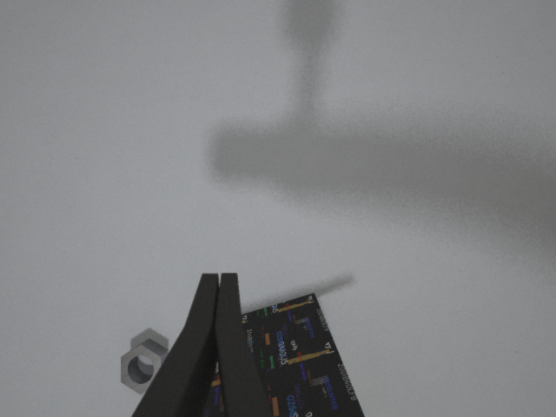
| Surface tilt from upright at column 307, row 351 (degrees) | 24 |
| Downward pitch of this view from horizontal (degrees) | 84 |
